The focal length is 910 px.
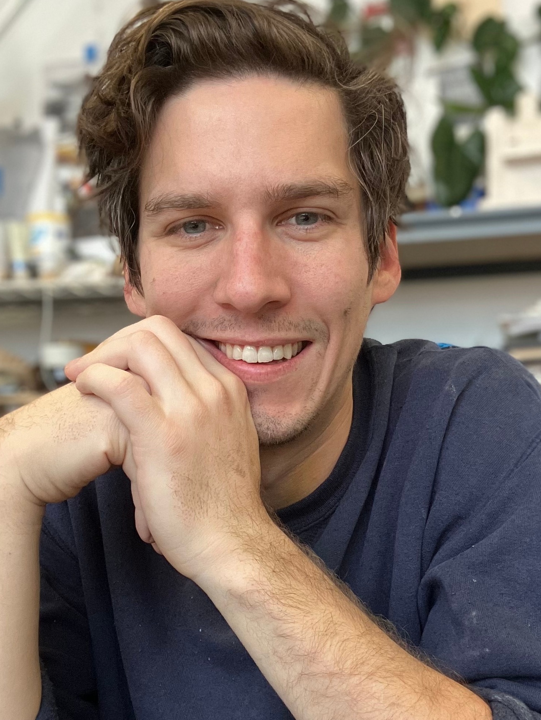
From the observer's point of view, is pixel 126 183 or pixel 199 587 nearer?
pixel 199 587

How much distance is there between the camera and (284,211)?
857 millimetres

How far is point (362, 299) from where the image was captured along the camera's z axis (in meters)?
0.90

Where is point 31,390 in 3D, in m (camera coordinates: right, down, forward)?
(-0.60, 0.08, 2.29)

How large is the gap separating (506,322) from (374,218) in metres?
0.96

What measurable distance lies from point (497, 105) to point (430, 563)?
1.56 m

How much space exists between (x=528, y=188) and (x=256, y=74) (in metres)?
1.25

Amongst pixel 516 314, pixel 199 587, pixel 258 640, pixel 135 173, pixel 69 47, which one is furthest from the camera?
pixel 69 47

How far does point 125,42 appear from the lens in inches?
37.6

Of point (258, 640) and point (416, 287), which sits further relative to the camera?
point (416, 287)

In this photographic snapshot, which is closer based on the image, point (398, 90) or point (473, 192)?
point (398, 90)

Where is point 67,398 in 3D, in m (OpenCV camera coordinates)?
(-0.17, 0.03, 0.76)

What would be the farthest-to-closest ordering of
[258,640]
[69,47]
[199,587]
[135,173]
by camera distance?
[69,47]
[135,173]
[199,587]
[258,640]

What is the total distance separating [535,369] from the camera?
1.80m

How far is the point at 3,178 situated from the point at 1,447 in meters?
1.97

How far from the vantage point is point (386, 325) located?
2.29 meters

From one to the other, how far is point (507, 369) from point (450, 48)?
5.46 ft

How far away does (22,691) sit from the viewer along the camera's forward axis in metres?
0.68

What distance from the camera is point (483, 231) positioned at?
194cm

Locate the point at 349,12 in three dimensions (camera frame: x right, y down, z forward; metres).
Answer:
(0.20, -0.85, 2.30)

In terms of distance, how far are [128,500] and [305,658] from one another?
32 centimetres

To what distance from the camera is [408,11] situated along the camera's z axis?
225cm

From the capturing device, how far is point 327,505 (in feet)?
2.76
